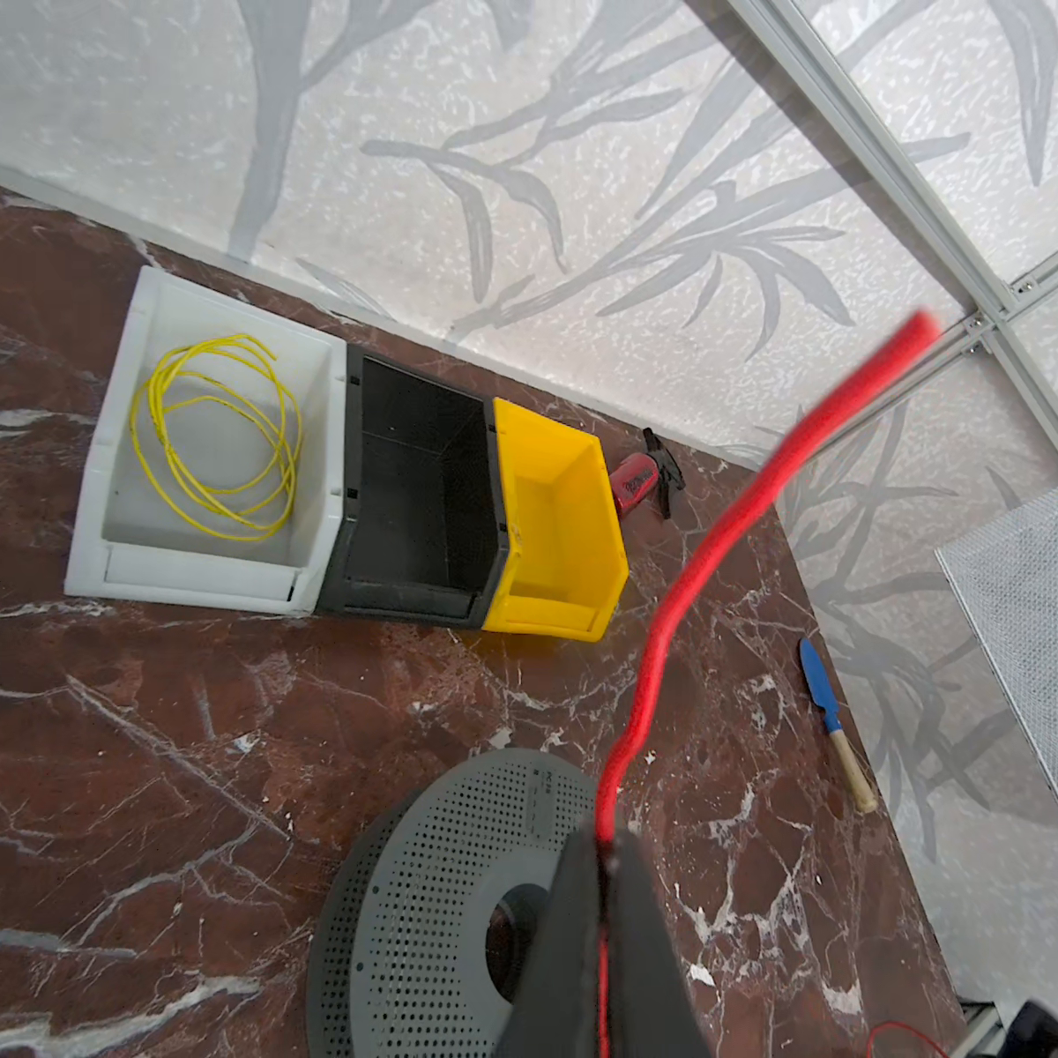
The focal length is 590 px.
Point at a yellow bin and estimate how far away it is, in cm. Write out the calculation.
Position in the image: (564, 575)
Edges: (553, 636), (563, 425)
Apparent size = √((563 − 553)² + (636 − 425)²) = 211 px
True size ≈ 18.6 cm
Depth = focal length × true size ÷ apparent size = 590 × 18.6 ÷ 211 = 52.0 cm
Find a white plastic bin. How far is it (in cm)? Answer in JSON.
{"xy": [141, 556], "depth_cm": 32.1}
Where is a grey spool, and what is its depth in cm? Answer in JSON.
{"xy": [476, 843], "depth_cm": 34.3}
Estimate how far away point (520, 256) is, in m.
0.594
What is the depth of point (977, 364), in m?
0.829
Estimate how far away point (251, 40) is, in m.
0.407
